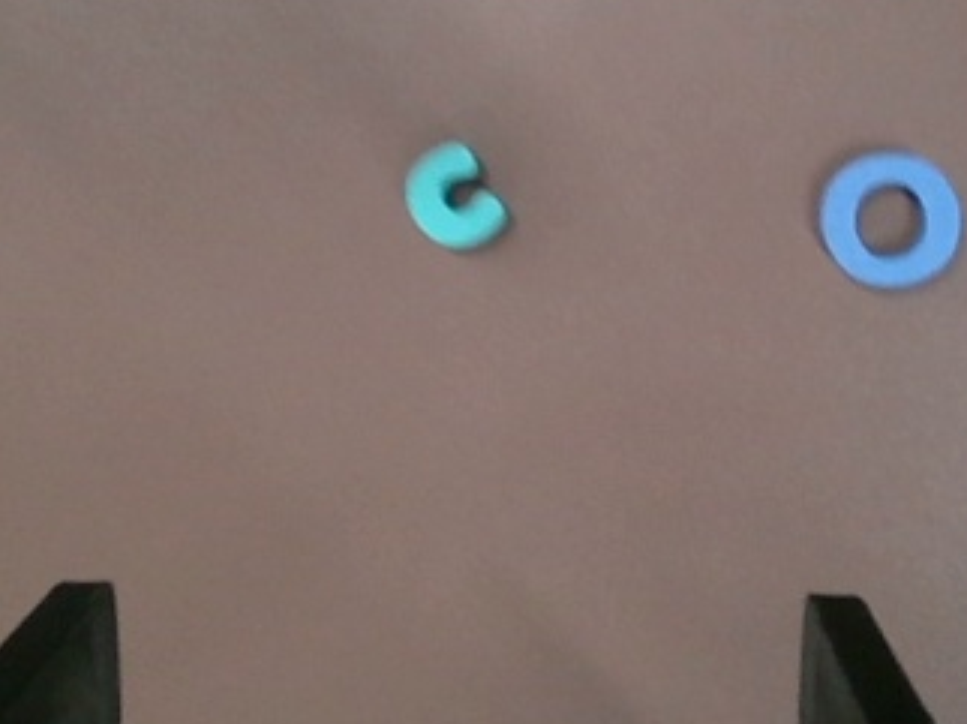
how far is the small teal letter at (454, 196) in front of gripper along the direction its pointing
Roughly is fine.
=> ~144 millimetres.
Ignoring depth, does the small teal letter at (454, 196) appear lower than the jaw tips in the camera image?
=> No.
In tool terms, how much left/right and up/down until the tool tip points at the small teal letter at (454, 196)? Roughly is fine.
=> Left by 11 millimetres / up by 53 millimetres.
